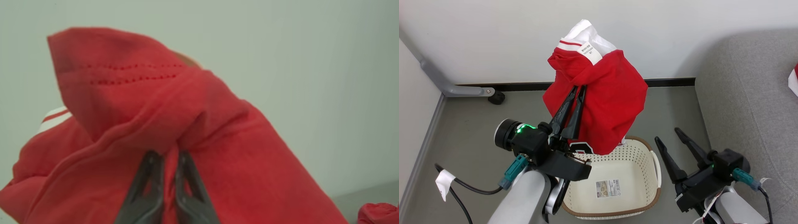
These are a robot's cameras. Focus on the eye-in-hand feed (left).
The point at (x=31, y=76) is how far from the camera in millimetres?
465 mm

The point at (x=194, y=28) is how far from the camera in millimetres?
597 mm

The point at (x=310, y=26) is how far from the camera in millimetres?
742 mm

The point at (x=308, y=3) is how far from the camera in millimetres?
718 mm

